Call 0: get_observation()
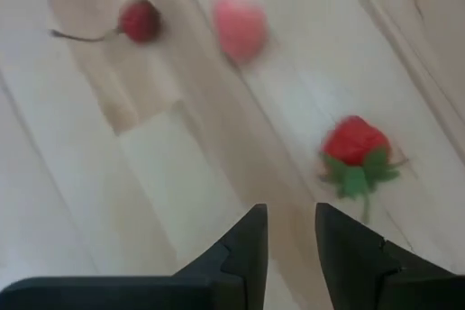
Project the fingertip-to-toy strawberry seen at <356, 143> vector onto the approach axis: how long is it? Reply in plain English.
About 1.6 inches, forward only.

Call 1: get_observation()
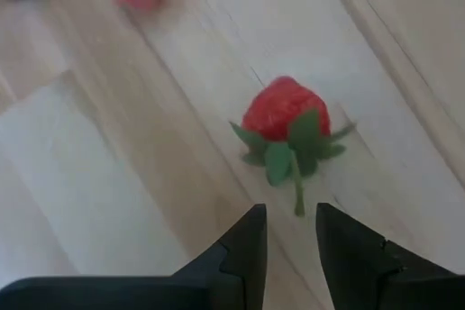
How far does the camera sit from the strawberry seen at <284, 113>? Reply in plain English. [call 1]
Roughly 4.2 inches from the viewpoint.

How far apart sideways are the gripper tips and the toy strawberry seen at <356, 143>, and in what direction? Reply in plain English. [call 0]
Maybe 1.3 inches to the right.

